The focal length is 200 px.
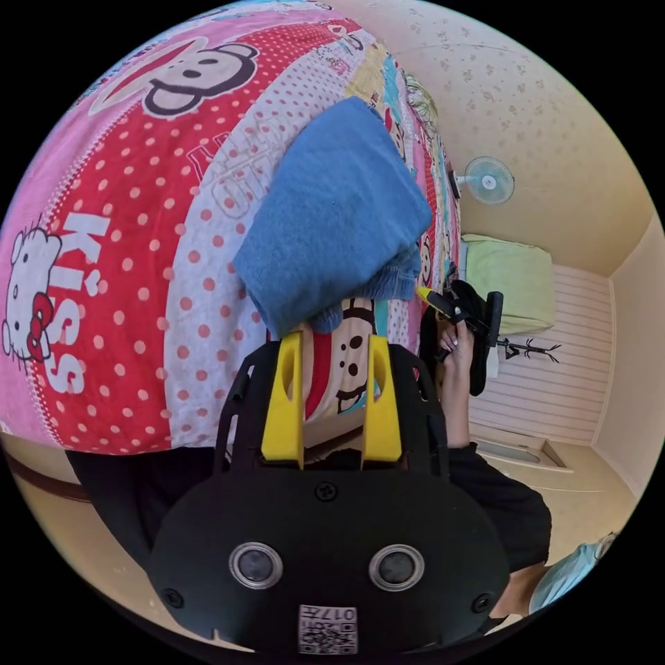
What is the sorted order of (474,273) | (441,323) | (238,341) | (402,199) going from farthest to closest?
(474,273), (441,323), (402,199), (238,341)

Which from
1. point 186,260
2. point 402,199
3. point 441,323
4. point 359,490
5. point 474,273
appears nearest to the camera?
point 359,490

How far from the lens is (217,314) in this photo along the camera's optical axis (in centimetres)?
11.4

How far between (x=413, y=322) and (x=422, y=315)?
0.093m

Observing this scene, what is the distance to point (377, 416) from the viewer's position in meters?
0.075

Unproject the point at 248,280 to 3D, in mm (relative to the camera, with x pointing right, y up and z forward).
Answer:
(-49, 34, 101)

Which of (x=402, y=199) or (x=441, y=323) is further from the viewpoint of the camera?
(x=441, y=323)

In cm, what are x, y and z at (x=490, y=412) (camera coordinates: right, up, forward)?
(182.5, -84.6, 179.5)

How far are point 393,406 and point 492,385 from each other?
254.1cm

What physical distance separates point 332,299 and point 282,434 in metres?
0.116

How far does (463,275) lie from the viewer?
66.45 inches

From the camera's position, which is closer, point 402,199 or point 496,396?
point 402,199

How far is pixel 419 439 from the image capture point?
0.066 meters

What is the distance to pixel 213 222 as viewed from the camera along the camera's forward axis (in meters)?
0.099

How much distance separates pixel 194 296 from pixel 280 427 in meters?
0.094

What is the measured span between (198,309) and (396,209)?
213 millimetres

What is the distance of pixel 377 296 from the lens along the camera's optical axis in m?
0.245

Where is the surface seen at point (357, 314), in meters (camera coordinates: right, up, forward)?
(0.027, 0.034, 0.249)

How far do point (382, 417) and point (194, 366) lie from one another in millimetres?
116

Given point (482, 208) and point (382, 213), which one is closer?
point (382, 213)

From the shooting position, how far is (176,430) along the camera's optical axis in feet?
0.347

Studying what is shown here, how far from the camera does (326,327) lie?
18.7cm

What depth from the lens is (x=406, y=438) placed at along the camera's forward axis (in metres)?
0.068
